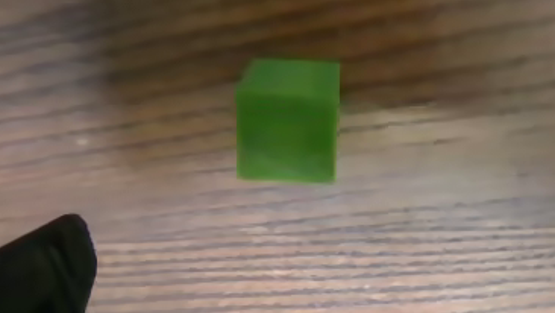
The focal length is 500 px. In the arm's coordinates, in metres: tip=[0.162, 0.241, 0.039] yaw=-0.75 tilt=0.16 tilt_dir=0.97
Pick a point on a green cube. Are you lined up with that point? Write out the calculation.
Green cube: at (290, 120)
Going straight down, the gripper lands at: (343, 168)
Offset right in the image ≈ -0.014 m
Offset up in the image ≈ 0.013 m
Image right, in the arm's axes = (cos(yaw), sin(yaw)) = (cos(-0.75), sin(-0.75)) = (0.732, -0.682)
Image up, in the arm's axes = (-sin(yaw), cos(yaw)) = (0.682, 0.732)
Move = offset right × image right + offset up × image up = -0.014 × (0.732, -0.682) + 0.013 × (0.682, 0.732) = (-0.001, 0.019) m
Target = tip + move = (0.162, 0.241) + (-0.001, 0.019) = (0.161, 0.260) m
Length of the move = √((-0.001)² + 0.019²) = 0.019 m
Lined up (within 0.02 m)? 0.019 < 0.02, so yes
